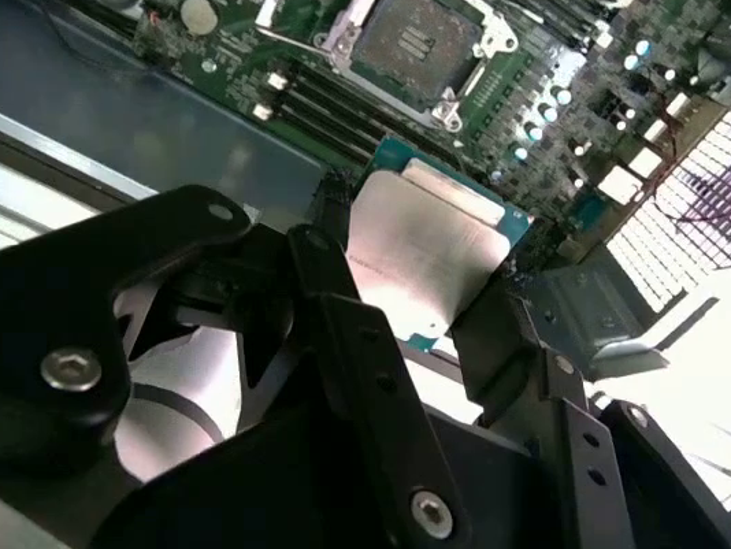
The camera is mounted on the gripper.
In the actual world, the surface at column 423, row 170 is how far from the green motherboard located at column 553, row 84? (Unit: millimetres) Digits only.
236
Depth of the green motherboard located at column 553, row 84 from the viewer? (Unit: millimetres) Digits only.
327
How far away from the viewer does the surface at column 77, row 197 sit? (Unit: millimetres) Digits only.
207
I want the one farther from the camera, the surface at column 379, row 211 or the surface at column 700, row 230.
surface at column 700, row 230
